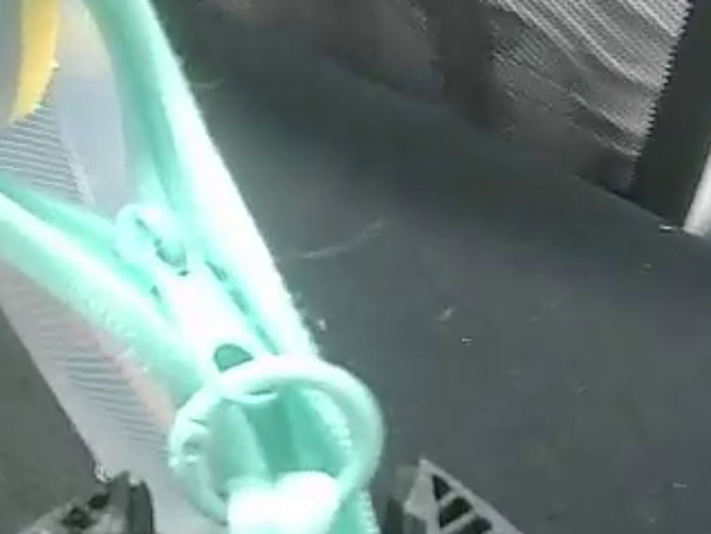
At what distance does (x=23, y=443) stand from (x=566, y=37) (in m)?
0.39

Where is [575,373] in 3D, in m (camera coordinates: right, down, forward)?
(0.084, 0.041, 0.401)

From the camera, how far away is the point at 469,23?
0.62 m

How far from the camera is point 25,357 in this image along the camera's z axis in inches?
14.25

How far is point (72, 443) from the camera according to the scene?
333 millimetres

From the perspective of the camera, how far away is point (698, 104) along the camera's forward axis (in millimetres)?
557

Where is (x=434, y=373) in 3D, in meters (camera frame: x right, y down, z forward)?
(0.030, 0.040, 0.389)

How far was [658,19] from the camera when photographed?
545mm

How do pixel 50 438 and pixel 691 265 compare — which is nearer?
pixel 50 438

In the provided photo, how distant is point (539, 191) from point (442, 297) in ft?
0.33

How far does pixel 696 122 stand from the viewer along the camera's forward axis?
564 mm

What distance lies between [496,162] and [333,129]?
0.271ft

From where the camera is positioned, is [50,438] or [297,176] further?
[297,176]

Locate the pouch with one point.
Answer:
(70, 310)

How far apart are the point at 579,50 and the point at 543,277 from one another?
189mm

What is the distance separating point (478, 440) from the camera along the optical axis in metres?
0.36

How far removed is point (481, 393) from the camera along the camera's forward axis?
0.38m

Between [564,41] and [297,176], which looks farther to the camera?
[564,41]
